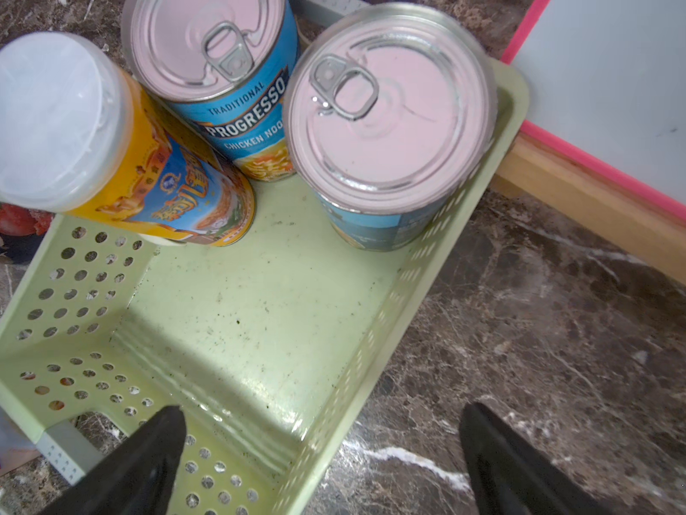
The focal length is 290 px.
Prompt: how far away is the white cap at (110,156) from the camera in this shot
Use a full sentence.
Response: The white cap at (110,156) has a depth from the camera of 0.103 metres.

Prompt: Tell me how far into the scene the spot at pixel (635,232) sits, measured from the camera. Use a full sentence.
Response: The range from the camera to the spot at pixel (635,232) is 0.163 metres.

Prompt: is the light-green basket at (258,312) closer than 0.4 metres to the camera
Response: yes

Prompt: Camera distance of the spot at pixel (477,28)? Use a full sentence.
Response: The photo places the spot at pixel (477,28) at a depth of 0.238 metres.

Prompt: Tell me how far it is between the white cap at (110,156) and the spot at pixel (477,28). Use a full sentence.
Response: Measured point to point, the white cap at (110,156) and the spot at pixel (477,28) are 0.271 metres apart.

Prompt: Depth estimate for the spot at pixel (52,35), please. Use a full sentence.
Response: The spot at pixel (52,35) appears at a camera distance of 0.101 metres.

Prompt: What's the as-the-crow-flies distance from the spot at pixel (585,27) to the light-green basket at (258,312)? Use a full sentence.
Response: In the real scene, the spot at pixel (585,27) and the light-green basket at (258,312) are separated by 0.242 metres, point to point.

